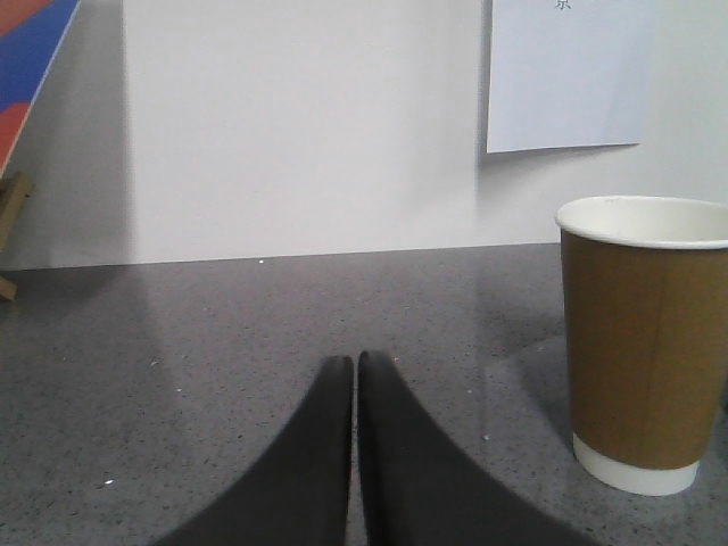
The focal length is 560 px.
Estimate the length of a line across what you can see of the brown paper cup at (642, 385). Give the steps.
Real size ≈ 14.6 cm
Opposite edges: (642, 197), (642, 494)
Size in pixels = 494 - 197 = 297 px
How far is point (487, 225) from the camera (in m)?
0.659
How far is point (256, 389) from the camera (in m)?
0.371
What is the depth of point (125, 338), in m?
0.458
